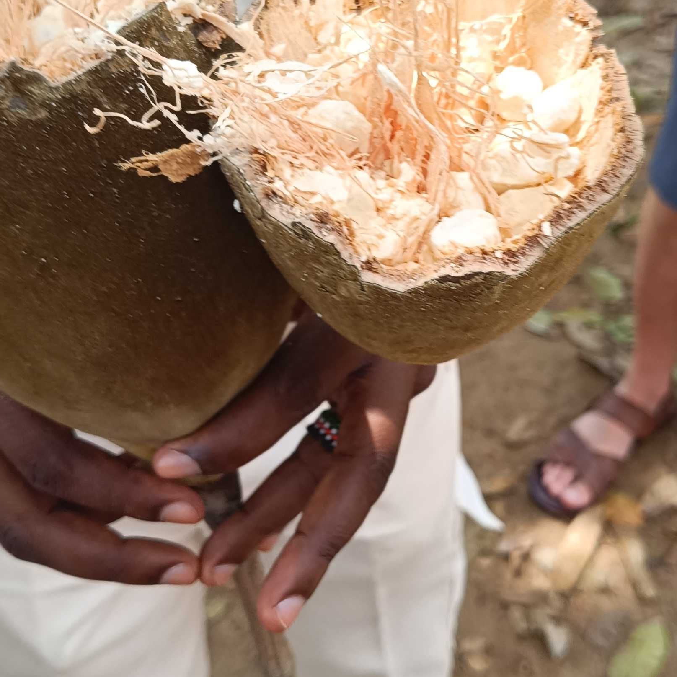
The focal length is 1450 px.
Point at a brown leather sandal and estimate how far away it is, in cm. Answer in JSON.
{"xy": [594, 458], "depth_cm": 168.5}
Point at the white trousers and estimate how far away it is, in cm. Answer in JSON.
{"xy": [161, 660], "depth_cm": 104.7}
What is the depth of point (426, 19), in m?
0.728
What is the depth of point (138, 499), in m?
0.789
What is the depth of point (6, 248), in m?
0.719
